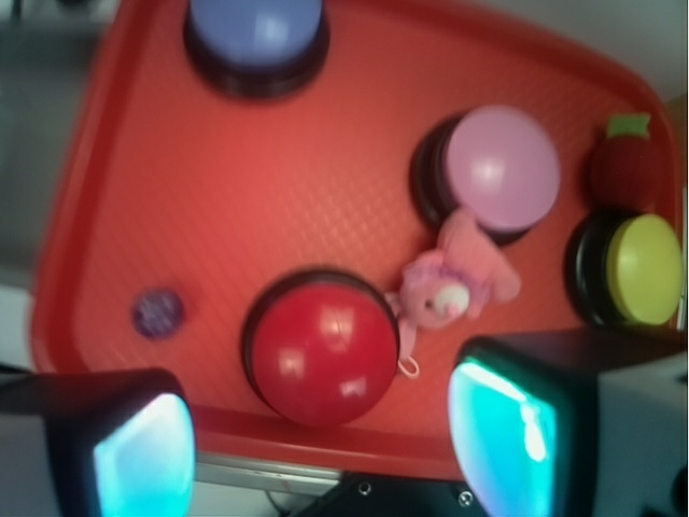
Q1. Determine whether the red button at column 322, row 350 or the plush strawberry at column 626, row 166 is closer to the camera.
A1. the red button

Q2. how wide would u say the plush strawberry at column 626, row 166 is
Use centimetres.
A2. ~3.9 cm

